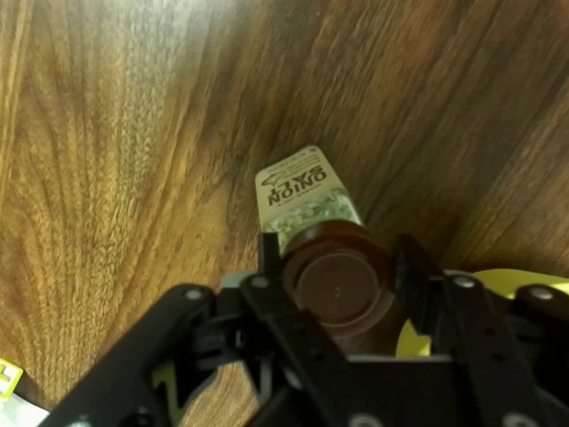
### the depth at the surface at x=58, y=86? Use millimeters.
about 226 mm

### What's the distance to the brown cap from the camera position? Use millimeters.
about 161 mm

